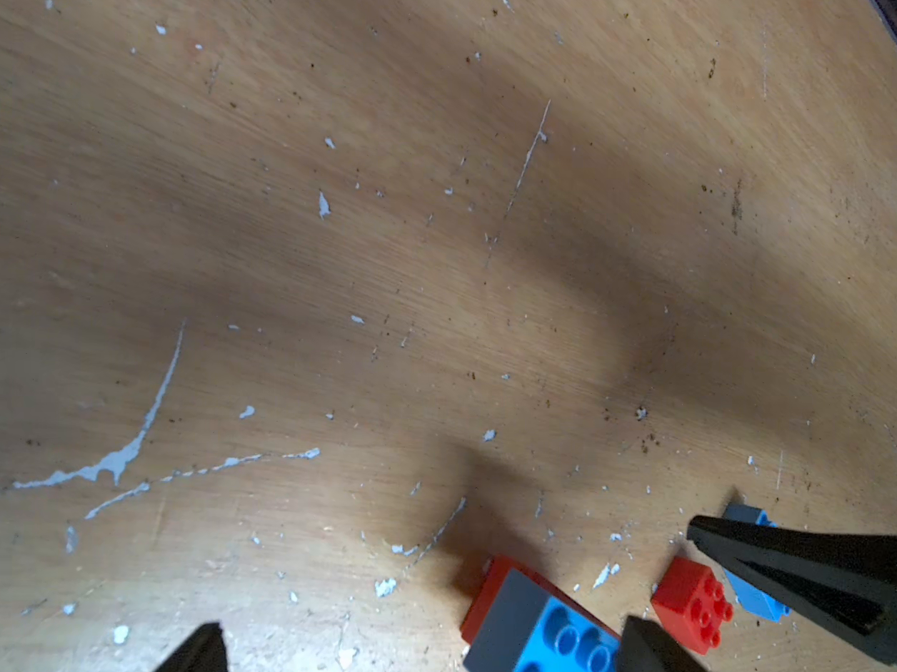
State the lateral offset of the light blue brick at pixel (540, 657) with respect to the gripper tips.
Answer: Maybe 41 mm right.
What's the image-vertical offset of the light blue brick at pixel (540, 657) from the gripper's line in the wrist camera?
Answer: 59 mm down.
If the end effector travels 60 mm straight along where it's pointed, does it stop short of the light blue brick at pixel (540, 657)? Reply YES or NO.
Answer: NO
